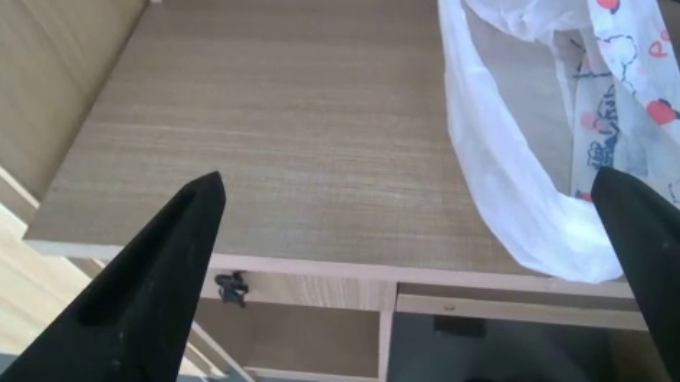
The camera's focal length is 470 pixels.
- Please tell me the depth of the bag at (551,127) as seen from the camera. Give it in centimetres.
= 44.8
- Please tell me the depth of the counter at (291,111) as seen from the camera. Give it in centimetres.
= 47.3
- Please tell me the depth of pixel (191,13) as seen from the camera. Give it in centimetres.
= 56.9
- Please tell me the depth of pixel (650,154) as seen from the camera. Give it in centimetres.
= 39.6
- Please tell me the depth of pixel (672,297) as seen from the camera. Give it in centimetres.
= 9.2
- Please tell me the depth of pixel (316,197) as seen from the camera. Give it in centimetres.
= 41.4
